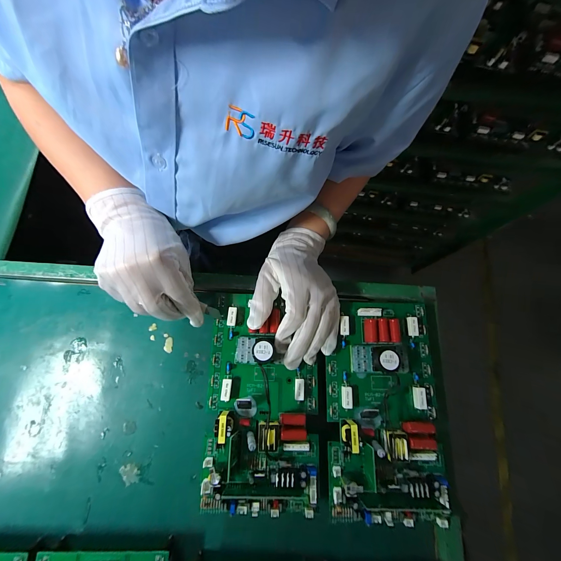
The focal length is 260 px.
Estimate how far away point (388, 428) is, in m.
0.261
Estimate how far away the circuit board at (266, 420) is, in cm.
27.9
